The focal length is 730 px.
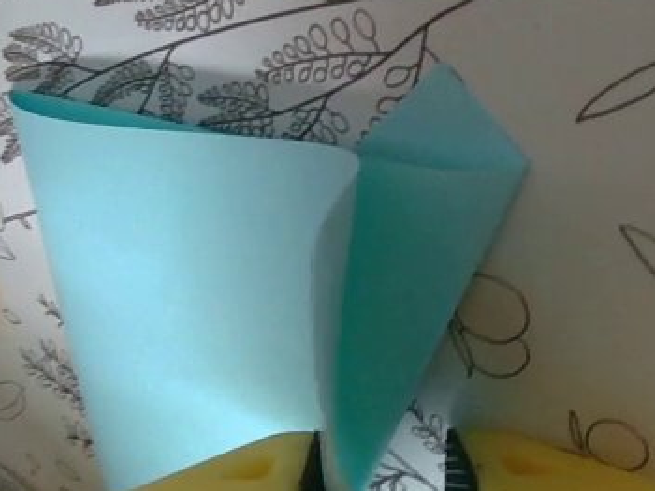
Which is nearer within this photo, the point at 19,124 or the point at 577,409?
the point at 577,409

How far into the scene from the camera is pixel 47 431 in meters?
0.160

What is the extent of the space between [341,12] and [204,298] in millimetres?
45

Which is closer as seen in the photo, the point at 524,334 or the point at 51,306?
the point at 524,334

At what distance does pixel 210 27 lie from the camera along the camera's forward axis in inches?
3.47

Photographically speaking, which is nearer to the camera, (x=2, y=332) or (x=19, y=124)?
(x=19, y=124)

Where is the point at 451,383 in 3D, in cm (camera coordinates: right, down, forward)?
(1.5, 1.7, 9.1)

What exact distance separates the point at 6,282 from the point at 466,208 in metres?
0.101

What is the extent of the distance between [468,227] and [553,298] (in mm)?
12

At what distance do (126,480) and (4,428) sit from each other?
49mm

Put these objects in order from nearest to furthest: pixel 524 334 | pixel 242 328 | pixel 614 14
1. pixel 614 14
2. pixel 524 334
3. pixel 242 328

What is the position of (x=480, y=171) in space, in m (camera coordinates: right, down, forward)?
(0.016, -0.008, 0.075)

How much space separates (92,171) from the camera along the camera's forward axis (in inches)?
4.09

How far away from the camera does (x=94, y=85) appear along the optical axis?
0.105m

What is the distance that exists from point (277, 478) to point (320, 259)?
0.084ft

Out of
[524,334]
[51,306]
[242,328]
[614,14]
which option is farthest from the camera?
[51,306]

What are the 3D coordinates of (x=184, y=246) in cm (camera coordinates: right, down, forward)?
(-1.9, 0.0, 10.1)

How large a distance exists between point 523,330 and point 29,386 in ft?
0.372

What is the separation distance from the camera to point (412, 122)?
77mm

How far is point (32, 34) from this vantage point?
0.355ft

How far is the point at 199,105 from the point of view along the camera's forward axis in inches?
3.73

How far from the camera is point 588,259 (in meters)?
0.073

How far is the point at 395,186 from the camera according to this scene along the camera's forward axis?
0.080m
